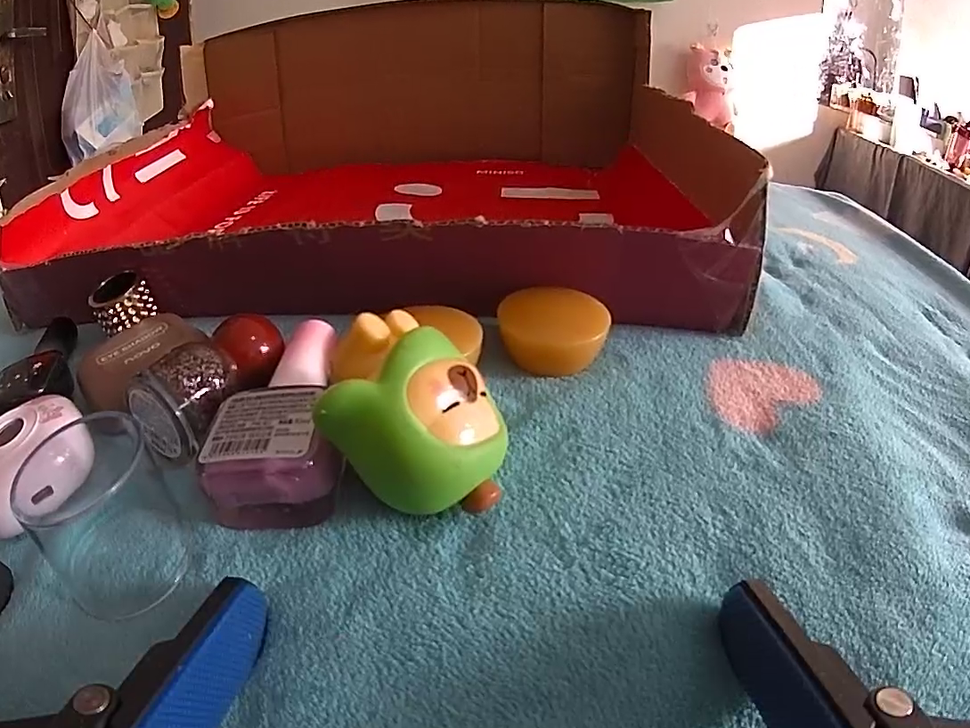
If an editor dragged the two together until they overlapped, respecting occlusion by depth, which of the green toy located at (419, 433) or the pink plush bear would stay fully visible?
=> the green toy
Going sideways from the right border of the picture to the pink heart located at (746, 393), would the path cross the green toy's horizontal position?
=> no
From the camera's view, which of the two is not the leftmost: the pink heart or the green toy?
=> the pink heart
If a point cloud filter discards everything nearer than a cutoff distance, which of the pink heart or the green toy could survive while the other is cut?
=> the pink heart
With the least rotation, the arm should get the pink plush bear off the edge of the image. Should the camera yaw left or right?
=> left
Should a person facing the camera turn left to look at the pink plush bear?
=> yes
